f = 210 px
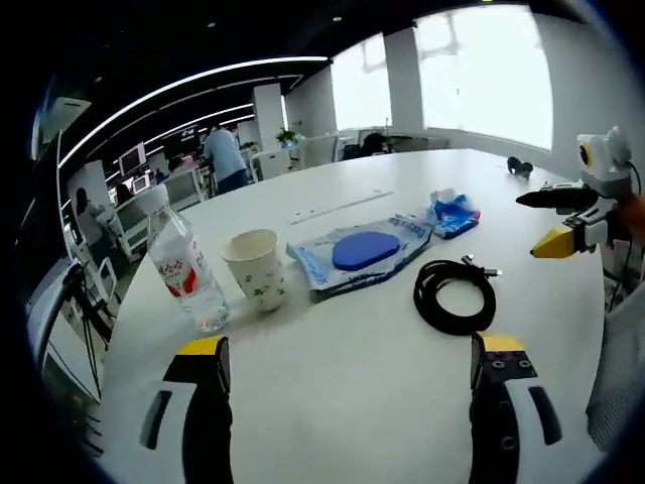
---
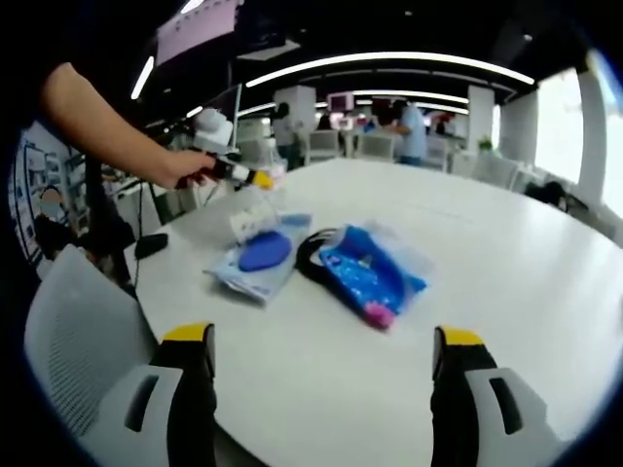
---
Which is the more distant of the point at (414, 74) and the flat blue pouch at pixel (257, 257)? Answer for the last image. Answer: the point at (414, 74)
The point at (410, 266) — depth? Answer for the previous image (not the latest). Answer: 28.6 centimeters
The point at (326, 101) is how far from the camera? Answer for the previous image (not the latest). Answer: 398.5 centimeters
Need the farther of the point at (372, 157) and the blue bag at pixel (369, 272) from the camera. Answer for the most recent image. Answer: the point at (372, 157)
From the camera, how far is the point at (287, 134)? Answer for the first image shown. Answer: 313.1 centimeters
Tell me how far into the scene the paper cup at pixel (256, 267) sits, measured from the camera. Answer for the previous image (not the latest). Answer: 20.1 centimeters
